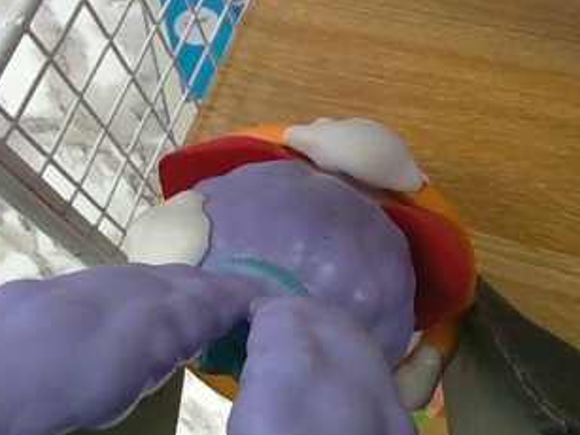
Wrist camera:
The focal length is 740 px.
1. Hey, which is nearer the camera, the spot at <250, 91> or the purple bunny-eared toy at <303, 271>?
the purple bunny-eared toy at <303, 271>
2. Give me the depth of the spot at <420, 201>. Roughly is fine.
about 12 centimeters
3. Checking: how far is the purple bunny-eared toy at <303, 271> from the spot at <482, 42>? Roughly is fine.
about 10 centimeters
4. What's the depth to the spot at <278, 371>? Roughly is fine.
about 8 centimeters
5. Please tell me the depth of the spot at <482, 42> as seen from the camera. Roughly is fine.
about 17 centimeters
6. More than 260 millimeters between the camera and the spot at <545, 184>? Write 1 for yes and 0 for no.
0
